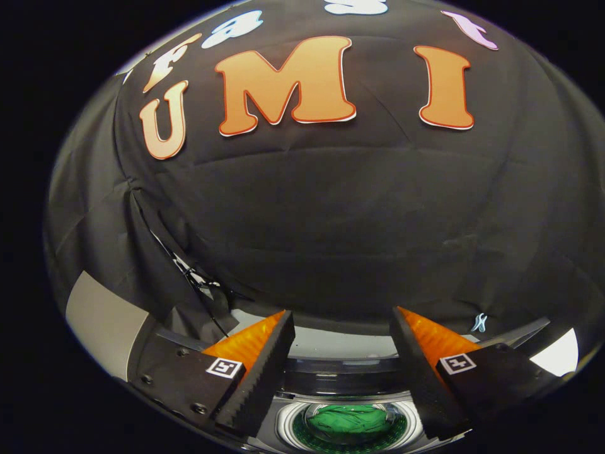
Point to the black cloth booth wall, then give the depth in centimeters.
(343, 221), 61.3 centimeters
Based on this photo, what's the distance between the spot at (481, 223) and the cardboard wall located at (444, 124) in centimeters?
No cardboard wall in view
